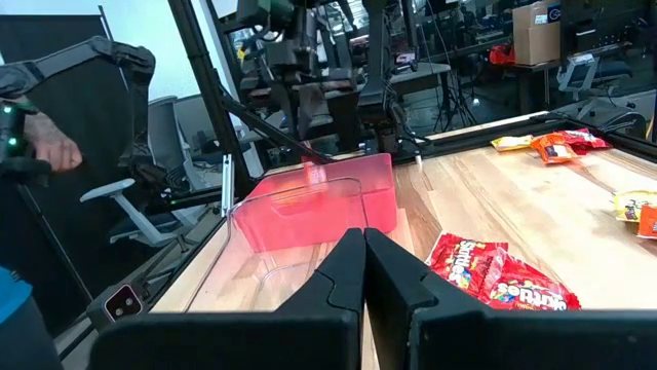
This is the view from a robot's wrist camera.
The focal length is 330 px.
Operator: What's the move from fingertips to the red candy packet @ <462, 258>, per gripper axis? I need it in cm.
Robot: right 11.7 cm, down 13.2 cm, forward 19.3 cm
